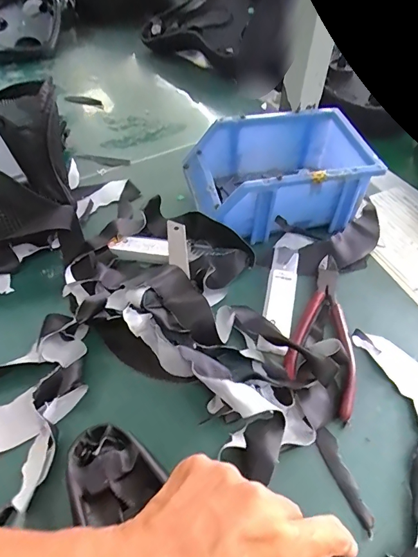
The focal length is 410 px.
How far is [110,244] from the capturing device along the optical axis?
0.401m

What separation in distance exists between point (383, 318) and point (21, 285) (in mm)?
337

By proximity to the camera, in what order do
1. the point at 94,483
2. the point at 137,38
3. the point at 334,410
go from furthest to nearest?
1. the point at 137,38
2. the point at 334,410
3. the point at 94,483

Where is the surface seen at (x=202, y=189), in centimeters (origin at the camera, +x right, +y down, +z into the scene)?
(-0.7, -9.2, 42.1)

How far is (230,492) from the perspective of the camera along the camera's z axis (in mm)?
195

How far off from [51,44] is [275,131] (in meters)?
0.567

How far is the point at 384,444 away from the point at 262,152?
332 mm

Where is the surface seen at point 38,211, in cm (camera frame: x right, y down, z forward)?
(-16.0, -6.3, 38.2)

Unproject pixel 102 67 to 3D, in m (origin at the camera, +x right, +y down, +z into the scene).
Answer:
(-0.216, -0.428, 0.827)

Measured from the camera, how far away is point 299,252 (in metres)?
0.406

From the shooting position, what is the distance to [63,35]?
80.1cm

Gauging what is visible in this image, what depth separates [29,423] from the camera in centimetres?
29.4

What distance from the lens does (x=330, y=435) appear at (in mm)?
299

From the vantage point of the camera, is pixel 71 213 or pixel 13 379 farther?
pixel 71 213

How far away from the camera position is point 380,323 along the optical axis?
0.363 m

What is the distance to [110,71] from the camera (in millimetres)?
858

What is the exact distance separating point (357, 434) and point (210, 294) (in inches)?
6.44

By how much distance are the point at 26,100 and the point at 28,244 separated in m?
0.315

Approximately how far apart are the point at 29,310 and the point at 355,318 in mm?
292

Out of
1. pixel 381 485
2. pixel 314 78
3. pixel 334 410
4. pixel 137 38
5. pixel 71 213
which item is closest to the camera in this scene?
pixel 381 485

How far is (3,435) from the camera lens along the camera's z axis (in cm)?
29.0

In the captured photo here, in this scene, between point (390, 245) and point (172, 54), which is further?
point (172, 54)
